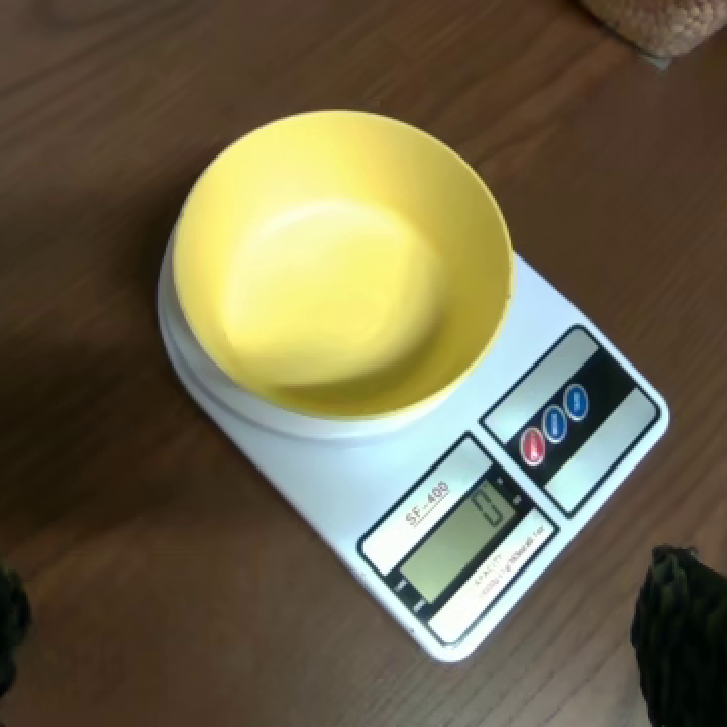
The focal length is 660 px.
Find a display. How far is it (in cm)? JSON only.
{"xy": [481, 515], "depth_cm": 26.8}
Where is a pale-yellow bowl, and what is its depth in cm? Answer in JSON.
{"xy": [342, 241], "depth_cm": 28.3}
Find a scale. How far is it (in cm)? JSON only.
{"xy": [449, 493], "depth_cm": 26.9}
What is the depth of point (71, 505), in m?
0.276
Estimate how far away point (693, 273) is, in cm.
33.2
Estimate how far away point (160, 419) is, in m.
0.291
